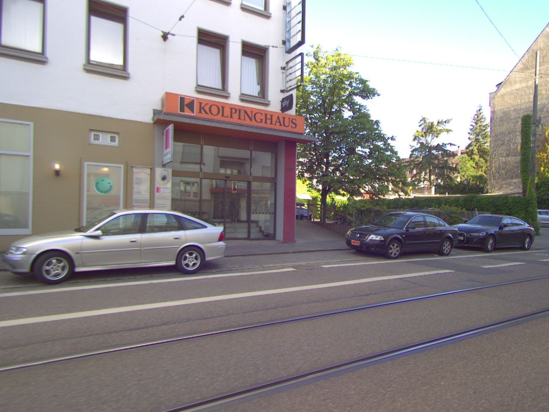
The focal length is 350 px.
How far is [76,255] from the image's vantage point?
22.9ft

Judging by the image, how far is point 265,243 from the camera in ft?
42.1

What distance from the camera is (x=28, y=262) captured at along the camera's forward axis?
6690 millimetres

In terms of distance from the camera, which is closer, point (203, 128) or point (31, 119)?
point (31, 119)

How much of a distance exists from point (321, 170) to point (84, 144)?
34.1ft

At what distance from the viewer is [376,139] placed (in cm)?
1759

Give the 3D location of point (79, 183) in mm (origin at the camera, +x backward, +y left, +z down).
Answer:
(-10344, 5687, -635)

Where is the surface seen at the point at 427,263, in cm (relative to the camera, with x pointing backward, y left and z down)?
(-980, -442, 159)

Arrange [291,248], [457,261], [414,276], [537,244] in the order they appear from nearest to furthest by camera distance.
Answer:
[414,276] < [457,261] < [291,248] < [537,244]

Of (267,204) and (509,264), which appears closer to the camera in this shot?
(509,264)

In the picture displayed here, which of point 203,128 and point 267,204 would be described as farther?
point 267,204

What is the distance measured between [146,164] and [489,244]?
1348cm

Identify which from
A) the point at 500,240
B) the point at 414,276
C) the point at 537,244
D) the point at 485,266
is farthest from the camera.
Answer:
the point at 537,244

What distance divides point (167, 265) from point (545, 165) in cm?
4678

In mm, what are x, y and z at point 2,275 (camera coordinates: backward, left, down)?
(-7302, 5555, 1364)

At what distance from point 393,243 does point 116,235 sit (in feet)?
26.3

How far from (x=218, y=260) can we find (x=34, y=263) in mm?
4197

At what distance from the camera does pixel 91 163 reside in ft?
34.5

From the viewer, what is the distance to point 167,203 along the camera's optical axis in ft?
37.5

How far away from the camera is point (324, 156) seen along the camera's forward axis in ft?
65.0

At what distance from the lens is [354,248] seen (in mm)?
12077

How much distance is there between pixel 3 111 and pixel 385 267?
1091 centimetres

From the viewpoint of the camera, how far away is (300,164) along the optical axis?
1777 centimetres
